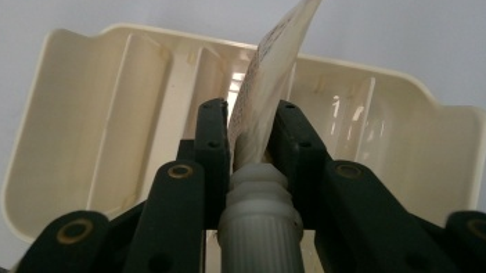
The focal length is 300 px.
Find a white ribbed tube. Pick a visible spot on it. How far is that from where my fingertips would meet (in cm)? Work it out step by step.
Where the fingertips would meet: at (241, 124), depth ~ 11.2 cm
White ribbed tube: at (261, 223), depth ~ 6.8 cm
Forward = object depth - fingertip depth = 6.8 - 11.2 = -4.4 cm
Right of the fingertips ~ 0.0 cm
Down from the fingertips ~ 2.0 cm
Distance = sqrt(forward**2 + right**2 + down**2) = sqrt((-4.4)**2 + 0.0**2 + 2.0**2) = 4.8 cm
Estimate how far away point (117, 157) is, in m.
0.21
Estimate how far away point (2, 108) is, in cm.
28.6
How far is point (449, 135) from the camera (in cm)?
15.1
